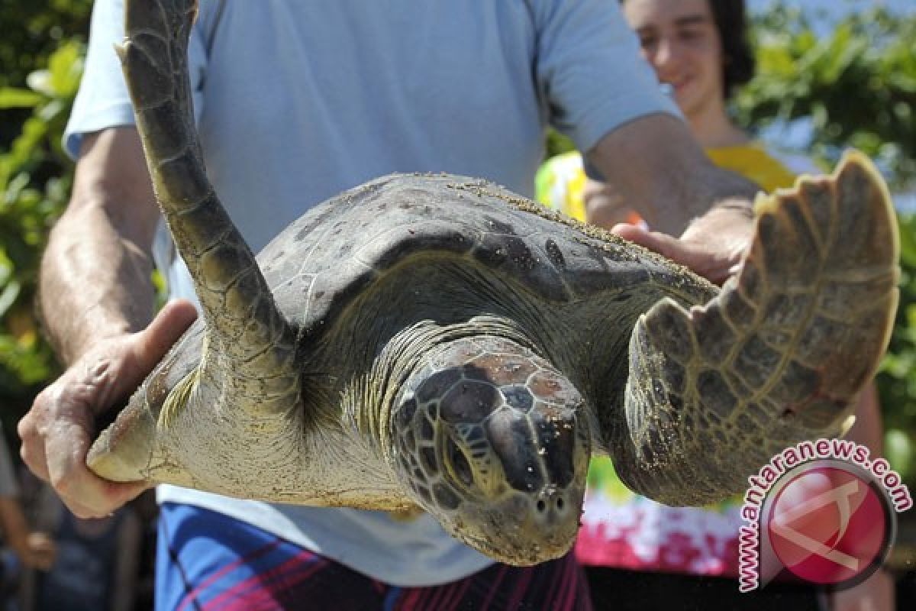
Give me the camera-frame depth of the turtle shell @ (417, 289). About 1415 millimeters.
